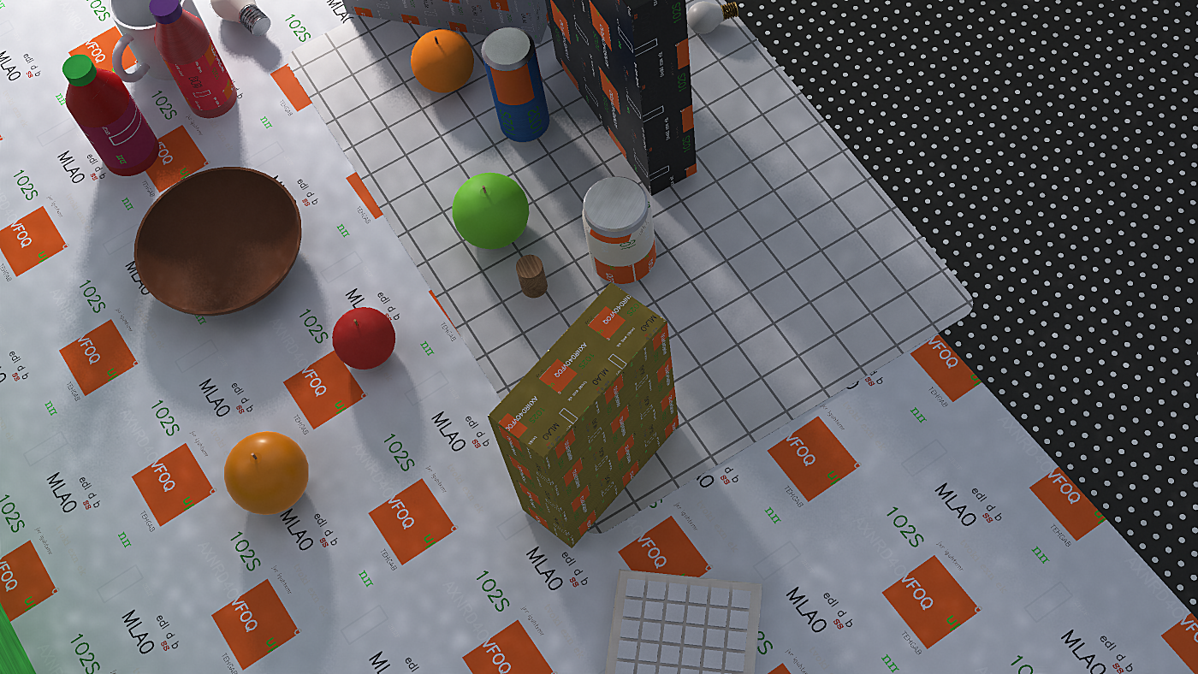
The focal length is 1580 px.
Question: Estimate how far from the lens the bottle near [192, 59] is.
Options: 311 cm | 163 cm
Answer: 163 cm

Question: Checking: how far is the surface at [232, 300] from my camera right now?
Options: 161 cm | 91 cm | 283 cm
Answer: 161 cm

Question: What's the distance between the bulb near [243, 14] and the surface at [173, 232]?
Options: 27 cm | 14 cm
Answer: 27 cm

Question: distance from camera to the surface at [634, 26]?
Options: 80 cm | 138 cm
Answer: 138 cm

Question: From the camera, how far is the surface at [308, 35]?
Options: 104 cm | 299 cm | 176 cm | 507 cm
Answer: 176 cm

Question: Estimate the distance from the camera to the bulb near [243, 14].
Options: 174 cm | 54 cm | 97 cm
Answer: 174 cm

